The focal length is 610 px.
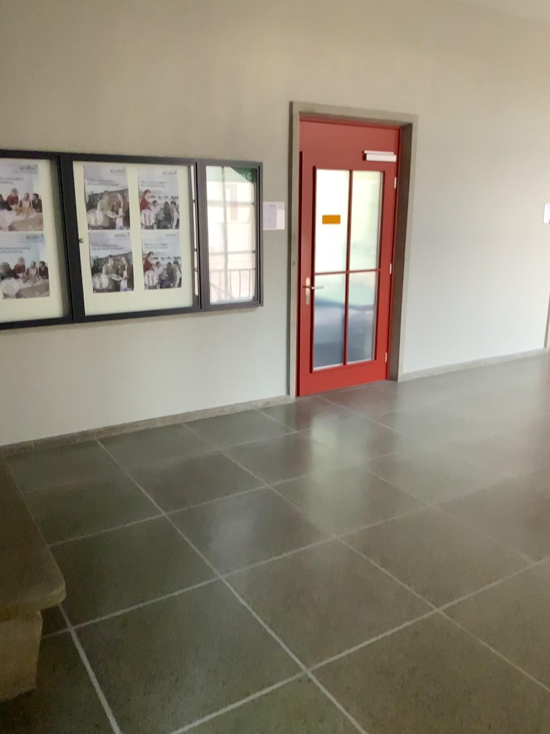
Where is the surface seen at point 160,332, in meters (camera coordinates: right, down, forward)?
(-0.87, -0.20, 4.66)

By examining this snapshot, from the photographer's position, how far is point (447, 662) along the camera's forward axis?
7.40 ft

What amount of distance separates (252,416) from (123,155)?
2186 millimetres

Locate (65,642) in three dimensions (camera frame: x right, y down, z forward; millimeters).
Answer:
(-800, 1089, 2340)

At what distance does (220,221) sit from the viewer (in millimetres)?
4703

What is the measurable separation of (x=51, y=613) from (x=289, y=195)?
3.63m

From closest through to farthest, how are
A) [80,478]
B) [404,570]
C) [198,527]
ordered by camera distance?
[404,570], [198,527], [80,478]

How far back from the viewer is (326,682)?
7.07 ft

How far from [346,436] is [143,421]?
1.56m

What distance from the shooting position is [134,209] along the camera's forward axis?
14.2 ft

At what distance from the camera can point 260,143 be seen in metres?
4.78

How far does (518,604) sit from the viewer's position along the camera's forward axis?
258cm

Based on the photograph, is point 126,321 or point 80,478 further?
point 126,321

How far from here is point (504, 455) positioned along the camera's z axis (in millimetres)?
4125

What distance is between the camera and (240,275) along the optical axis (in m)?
4.92

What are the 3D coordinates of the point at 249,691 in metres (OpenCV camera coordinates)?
(-0.09, 1.16, 2.12)

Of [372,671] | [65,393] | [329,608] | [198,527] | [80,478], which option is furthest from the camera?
[65,393]

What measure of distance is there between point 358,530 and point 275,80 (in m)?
3.42

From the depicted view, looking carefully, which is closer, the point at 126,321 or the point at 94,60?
the point at 94,60

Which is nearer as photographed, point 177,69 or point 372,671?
point 372,671

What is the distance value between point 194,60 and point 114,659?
3.86 metres

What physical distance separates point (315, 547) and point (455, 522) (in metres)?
0.81

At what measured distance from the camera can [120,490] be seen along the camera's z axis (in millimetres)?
3604
